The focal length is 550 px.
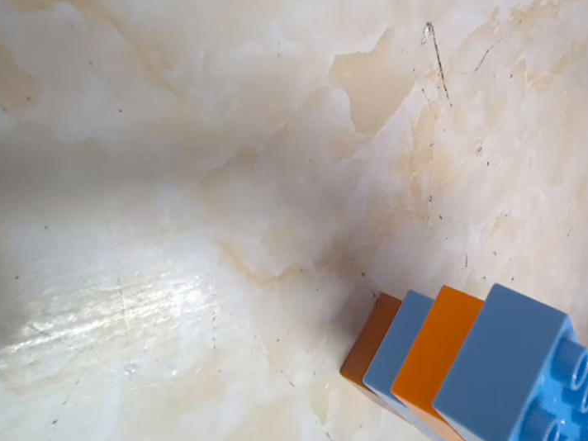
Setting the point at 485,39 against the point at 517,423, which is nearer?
the point at 517,423

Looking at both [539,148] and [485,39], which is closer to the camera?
[485,39]

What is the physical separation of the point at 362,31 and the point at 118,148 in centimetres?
7.9

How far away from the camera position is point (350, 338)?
19.1 cm

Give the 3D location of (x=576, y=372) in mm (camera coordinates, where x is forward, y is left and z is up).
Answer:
(128, -69, -34)

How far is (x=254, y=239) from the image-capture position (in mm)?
150

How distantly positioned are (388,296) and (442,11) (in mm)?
96

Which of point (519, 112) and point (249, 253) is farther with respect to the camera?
point (519, 112)

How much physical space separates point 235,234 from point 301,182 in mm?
25

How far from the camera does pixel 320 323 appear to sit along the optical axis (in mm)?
177

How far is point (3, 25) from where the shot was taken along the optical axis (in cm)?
10.0

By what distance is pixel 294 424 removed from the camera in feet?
0.590

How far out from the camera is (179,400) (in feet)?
0.476

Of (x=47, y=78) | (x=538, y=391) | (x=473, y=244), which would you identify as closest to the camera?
(x=47, y=78)

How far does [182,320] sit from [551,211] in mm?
239

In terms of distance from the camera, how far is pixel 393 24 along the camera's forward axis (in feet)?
0.553

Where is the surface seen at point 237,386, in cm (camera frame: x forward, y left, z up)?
(15.8, 1.4, -4.2)

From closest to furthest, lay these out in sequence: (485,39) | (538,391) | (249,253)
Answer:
(538,391) < (249,253) < (485,39)

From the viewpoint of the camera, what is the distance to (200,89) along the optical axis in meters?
0.128

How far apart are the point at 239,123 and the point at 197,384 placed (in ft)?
0.208

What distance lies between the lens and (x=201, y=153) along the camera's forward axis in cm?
13.2

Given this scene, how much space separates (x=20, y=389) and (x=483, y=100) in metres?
0.182

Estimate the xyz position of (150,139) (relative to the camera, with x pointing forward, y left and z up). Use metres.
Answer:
(0.123, 0.029, 0.016)
